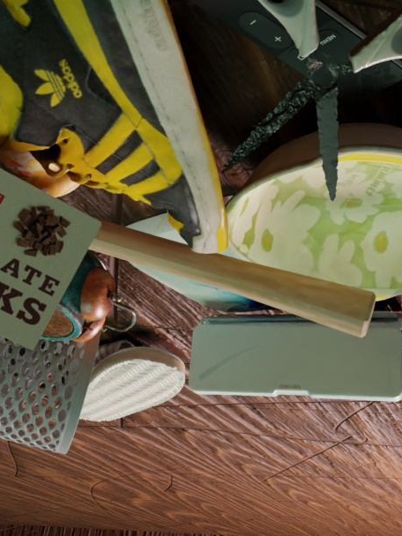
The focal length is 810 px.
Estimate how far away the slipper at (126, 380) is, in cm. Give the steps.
Edge pixels: (89, 381), (185, 380)
Physical size across the line of sight ~ 12.1 cm
Size in the image = sqrt((185 - 89)**2 + (381 - 380)**2) = 96 px
Distance from the camera = focal length * physical size / size in the image = 810 * 12.1 / 96 = 102.1 cm
